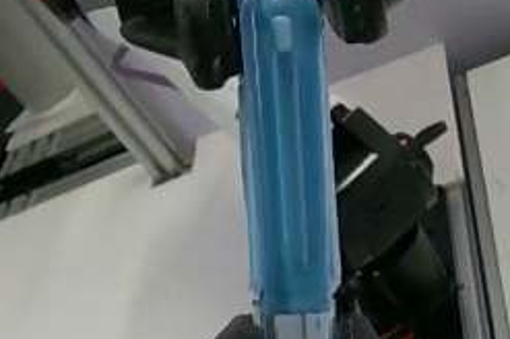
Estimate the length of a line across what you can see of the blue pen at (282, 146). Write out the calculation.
True size ≈ 1.2 cm
Edges: (243, 149), (330, 144)
Apparent size = √((330 - 243)² + (149 - 144)²) = 87 px
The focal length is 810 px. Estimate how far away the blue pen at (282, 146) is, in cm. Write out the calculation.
Distance = focal length · true size / apparent size = 810 · 1.2 / 87 = 11.2 cm
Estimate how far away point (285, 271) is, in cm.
11.6
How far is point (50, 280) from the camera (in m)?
0.805
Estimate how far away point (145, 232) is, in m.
0.784
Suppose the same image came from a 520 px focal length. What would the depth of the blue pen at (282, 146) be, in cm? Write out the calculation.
Distance = focal length · true size / apparent size = 520 · 1.2 / 87 = 7.2 cm
